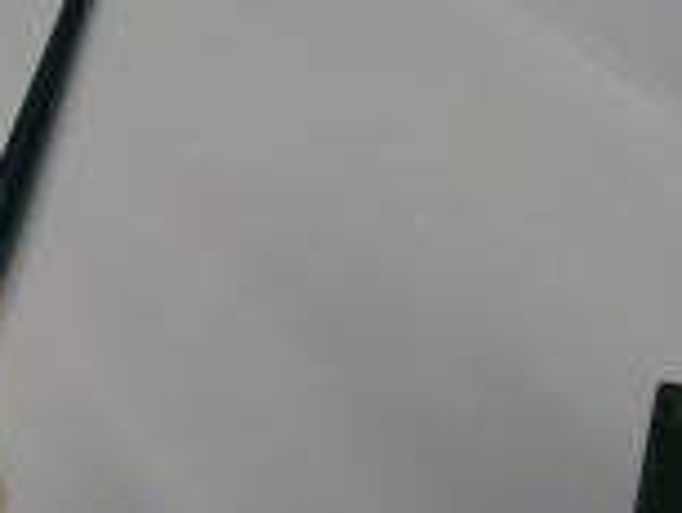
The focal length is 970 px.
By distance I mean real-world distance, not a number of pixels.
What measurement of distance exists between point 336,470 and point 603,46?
124 millimetres

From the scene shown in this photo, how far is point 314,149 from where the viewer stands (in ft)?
0.696

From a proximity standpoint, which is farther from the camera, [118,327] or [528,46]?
[528,46]

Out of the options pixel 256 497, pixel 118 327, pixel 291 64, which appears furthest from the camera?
pixel 291 64

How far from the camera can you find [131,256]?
0.628ft

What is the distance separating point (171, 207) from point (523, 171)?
0.072 metres

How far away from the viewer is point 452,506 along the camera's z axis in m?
0.161

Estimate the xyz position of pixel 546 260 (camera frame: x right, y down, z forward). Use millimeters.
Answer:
(38, 1, 195)

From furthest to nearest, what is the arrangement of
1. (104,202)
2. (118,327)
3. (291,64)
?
(291,64) > (104,202) > (118,327)

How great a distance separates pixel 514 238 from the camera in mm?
198

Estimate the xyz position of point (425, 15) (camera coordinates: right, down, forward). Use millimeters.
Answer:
(19, -56, 241)

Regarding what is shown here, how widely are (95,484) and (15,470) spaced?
0.015 meters

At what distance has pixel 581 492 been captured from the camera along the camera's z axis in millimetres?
163

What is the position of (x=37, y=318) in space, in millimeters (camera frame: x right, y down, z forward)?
(-58, 12, 181)

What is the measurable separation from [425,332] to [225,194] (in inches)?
2.05

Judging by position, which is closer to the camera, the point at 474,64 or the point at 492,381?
the point at 492,381

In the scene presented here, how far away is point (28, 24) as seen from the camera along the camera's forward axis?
0.238m

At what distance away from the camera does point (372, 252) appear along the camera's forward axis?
0.194 metres

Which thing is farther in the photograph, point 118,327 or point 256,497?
point 118,327

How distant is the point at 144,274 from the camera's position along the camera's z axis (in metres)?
0.189

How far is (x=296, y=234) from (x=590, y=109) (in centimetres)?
7.2

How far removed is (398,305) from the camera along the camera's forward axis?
186 mm
